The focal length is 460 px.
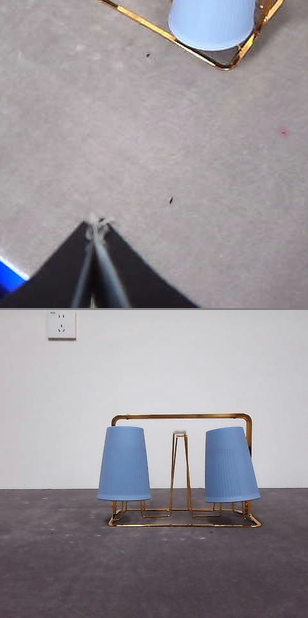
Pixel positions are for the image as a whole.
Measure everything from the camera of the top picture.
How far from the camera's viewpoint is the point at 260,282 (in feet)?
1.332

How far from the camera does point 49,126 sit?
44.9 cm

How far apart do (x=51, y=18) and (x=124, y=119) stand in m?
0.151

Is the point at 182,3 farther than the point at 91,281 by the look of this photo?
Yes

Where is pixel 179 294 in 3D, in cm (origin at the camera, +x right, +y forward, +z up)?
(0.5, 9.1, -2.7)

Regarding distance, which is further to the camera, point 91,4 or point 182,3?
point 91,4

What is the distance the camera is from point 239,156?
1.487ft

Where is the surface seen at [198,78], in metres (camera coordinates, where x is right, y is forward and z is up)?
(0.045, 0.487, 0.079)

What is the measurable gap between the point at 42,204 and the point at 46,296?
0.341 meters

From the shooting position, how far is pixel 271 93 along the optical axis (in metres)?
0.485

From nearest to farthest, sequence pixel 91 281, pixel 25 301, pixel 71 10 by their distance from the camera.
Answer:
pixel 25 301 → pixel 91 281 → pixel 71 10

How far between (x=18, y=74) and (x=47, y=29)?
6.6 centimetres

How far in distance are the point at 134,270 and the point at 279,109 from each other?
40.5 centimetres

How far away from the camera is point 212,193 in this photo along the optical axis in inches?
17.13

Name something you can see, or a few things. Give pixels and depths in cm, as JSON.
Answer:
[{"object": "rack", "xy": [262, 13], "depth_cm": 49.6}]

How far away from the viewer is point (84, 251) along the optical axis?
0.107 metres

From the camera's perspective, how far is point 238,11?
16.57 inches

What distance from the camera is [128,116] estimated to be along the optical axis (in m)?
0.462
